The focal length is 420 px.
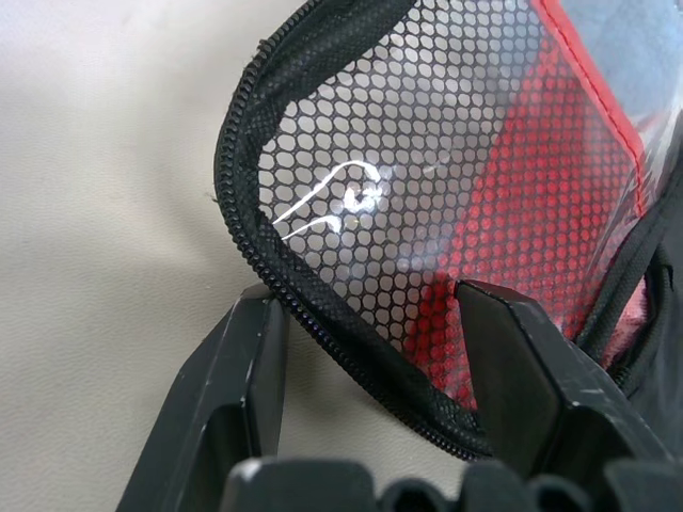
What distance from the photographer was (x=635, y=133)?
142 millimetres

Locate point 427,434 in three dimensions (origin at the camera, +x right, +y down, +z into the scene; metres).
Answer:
(0.020, 0.041, 0.098)

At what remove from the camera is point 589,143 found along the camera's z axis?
0.135 metres

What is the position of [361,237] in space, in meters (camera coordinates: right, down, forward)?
(0.005, -0.005, 0.105)

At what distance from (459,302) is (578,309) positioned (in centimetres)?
4.6

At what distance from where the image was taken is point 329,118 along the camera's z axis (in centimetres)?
10.5

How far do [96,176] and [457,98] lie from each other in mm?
99

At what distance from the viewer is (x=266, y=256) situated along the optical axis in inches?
3.59

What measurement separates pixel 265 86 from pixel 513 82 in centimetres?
8.0

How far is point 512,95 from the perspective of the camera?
129mm

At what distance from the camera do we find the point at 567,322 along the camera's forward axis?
0.117m

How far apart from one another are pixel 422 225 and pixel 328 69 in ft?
0.152

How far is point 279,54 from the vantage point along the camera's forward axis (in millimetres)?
94

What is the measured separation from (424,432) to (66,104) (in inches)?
4.66

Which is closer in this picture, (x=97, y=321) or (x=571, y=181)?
(x=97, y=321)

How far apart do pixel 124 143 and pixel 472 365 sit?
0.099 meters

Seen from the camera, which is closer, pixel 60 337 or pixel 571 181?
pixel 60 337

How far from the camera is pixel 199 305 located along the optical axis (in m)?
0.098

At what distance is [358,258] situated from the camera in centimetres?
10.4

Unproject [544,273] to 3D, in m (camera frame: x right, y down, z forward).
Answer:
(0.059, 0.005, 0.121)
